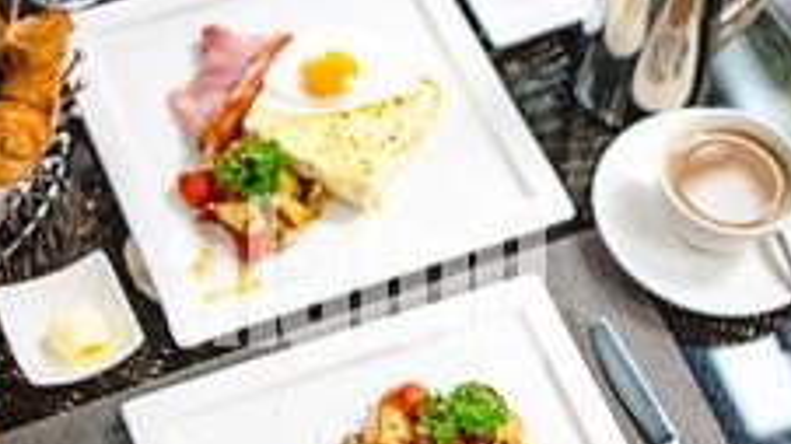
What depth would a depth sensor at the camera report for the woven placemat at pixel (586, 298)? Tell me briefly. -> The camera is separated from the woven placemat at pixel (586, 298) by 1.26 m.
